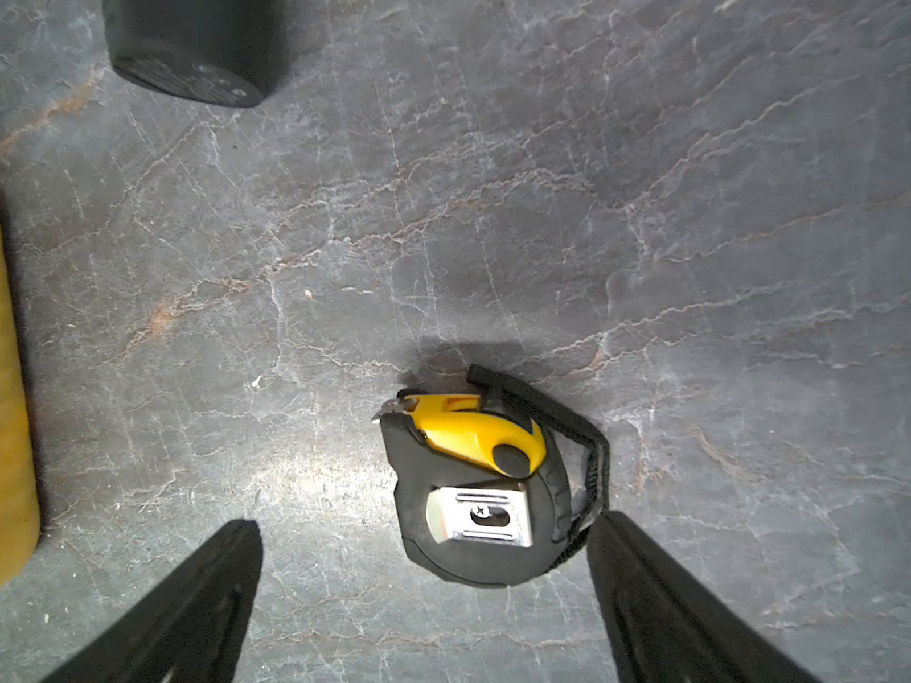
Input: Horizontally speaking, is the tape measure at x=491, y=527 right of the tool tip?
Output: Yes
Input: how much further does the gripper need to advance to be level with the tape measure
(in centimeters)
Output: Roughly 2.6 cm
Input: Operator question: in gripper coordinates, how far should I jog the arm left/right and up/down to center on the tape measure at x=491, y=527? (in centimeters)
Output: 2.2 cm right, then 2.5 cm down
